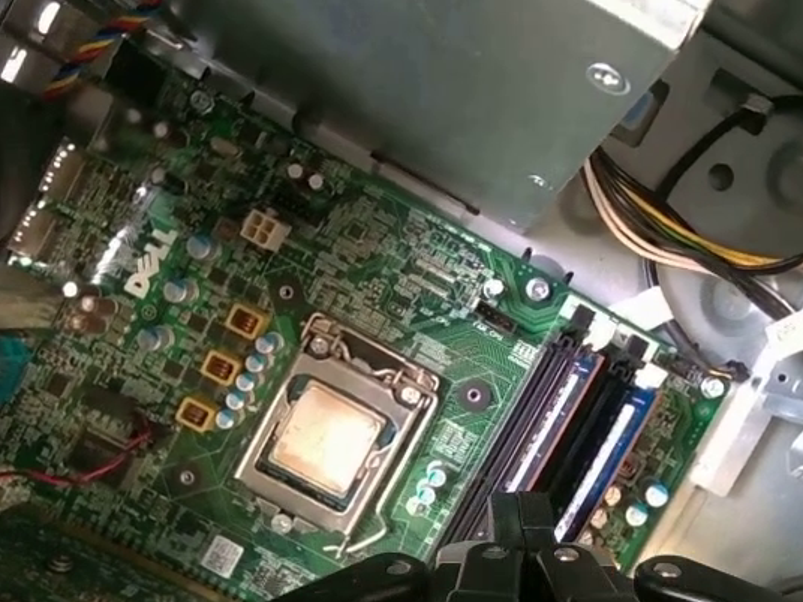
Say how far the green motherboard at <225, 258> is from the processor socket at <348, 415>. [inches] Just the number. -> 2.7
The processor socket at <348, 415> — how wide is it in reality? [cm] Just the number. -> 5.1
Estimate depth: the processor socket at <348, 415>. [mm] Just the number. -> 204
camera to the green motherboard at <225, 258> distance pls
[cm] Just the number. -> 20.5
